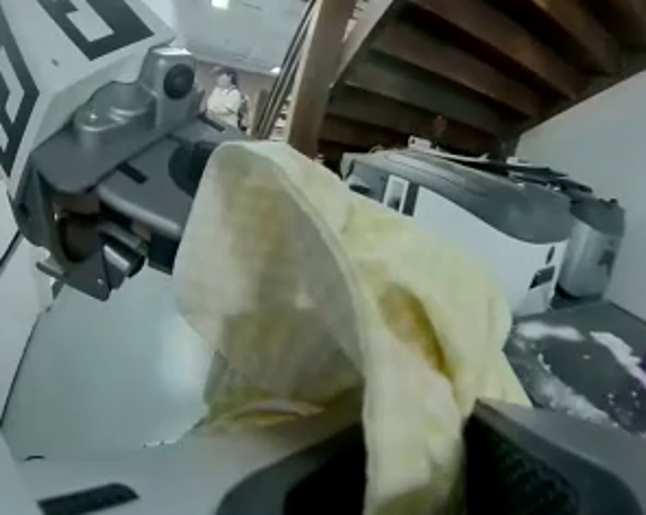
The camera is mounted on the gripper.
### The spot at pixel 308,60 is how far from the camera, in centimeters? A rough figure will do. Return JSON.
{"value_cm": 142}

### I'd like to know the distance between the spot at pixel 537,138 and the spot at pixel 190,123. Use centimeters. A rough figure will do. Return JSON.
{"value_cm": 206}

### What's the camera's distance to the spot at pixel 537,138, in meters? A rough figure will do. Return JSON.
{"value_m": 1.59}

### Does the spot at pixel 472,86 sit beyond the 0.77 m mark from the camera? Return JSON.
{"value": true}

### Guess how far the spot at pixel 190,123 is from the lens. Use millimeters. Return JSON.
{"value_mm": 168}

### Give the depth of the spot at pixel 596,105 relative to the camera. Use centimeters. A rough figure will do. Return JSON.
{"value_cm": 120}

